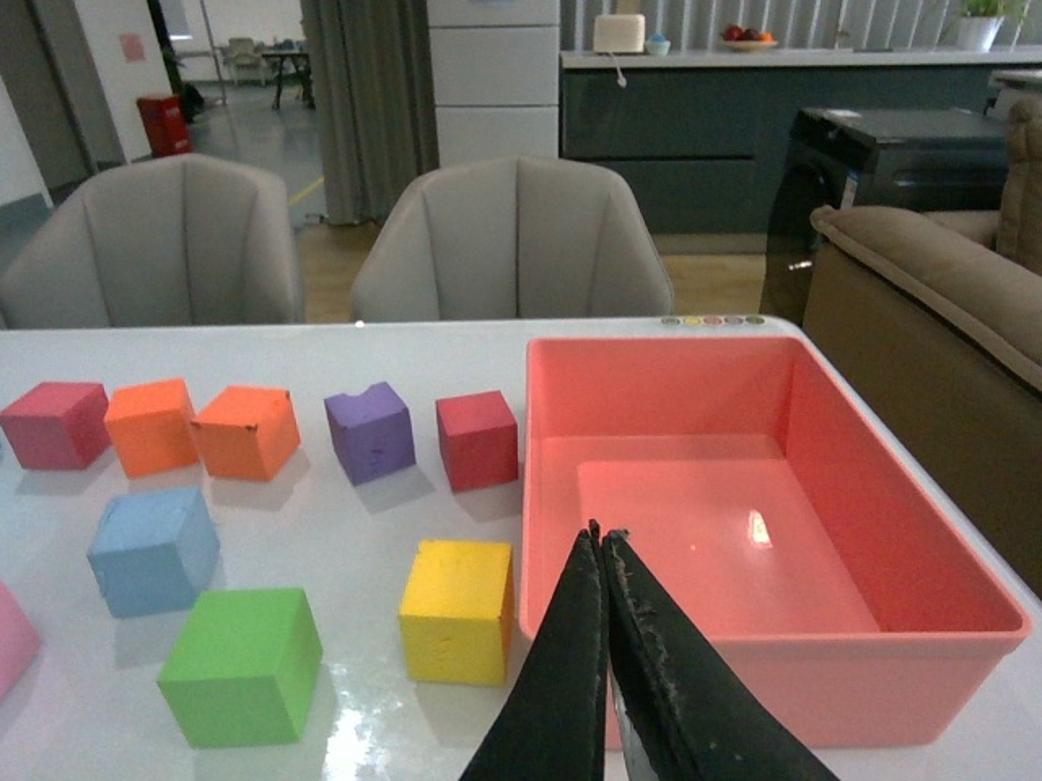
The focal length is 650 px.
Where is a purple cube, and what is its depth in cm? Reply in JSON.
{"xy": [370, 423], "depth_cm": 54.7}
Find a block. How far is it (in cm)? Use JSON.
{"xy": [240, 671], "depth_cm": 33.7}
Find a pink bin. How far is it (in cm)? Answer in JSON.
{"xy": [766, 500], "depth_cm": 54.2}
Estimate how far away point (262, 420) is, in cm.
55.6
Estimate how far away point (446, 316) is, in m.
1.068
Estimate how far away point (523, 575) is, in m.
0.335
